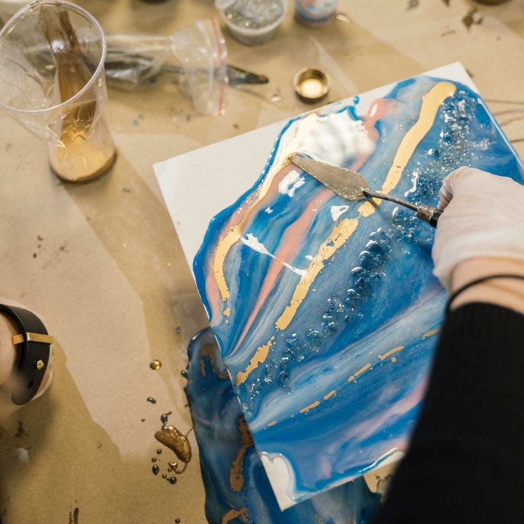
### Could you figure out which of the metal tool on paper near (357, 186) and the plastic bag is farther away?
plastic bag

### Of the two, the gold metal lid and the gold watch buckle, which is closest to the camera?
gold watch buckle

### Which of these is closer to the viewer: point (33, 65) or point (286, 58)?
point (33, 65)

